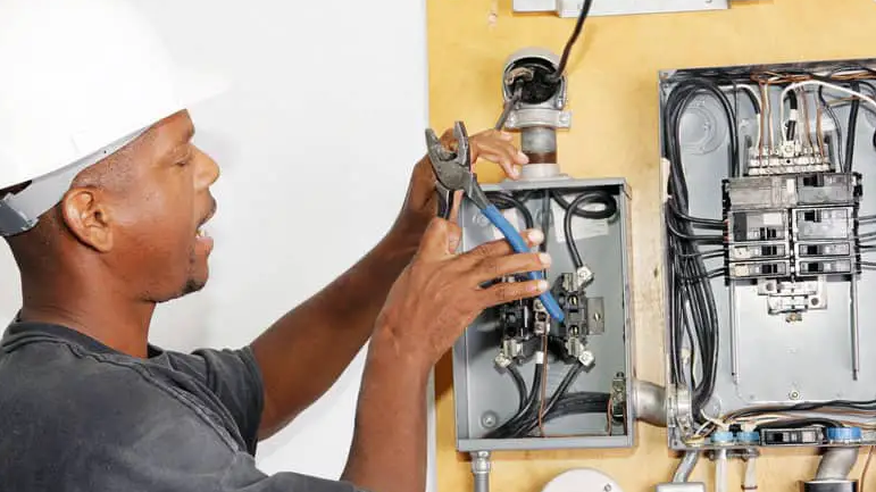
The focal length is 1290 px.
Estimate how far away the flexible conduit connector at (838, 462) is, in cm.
160.9
